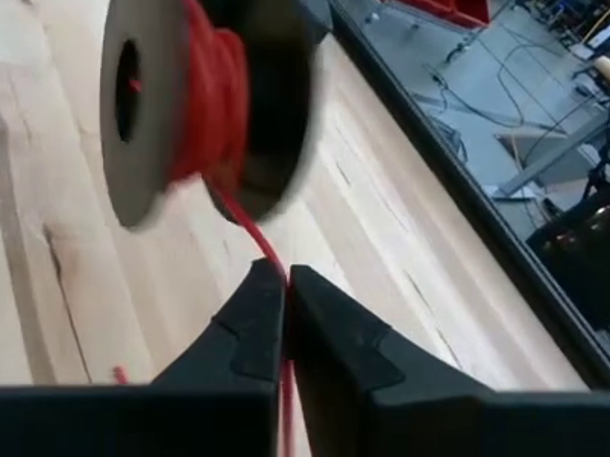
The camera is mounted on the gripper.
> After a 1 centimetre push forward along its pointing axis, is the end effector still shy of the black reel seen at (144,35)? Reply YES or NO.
YES
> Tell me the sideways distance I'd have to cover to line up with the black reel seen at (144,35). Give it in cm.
3.3 left
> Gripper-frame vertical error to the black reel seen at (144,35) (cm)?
5.1 up
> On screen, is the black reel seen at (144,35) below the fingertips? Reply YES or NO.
NO
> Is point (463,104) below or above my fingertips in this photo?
above
